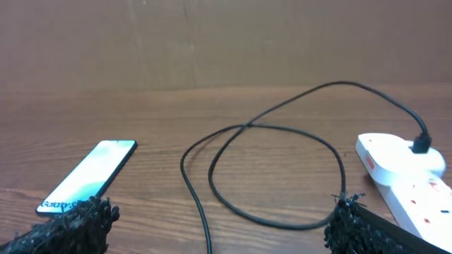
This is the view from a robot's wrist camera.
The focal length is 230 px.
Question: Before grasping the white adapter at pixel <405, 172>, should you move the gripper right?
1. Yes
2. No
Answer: 1. Yes

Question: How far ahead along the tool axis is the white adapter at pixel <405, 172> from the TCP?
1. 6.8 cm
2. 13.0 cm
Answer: 2. 13.0 cm

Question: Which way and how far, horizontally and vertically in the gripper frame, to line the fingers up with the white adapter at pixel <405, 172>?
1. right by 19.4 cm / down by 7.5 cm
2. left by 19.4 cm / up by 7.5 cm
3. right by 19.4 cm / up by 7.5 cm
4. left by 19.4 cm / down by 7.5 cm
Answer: 1. right by 19.4 cm / down by 7.5 cm

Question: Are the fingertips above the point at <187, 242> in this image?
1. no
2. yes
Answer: 2. yes

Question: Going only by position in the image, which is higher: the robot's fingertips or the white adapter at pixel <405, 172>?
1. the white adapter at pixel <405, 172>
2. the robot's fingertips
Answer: 1. the white adapter at pixel <405, 172>

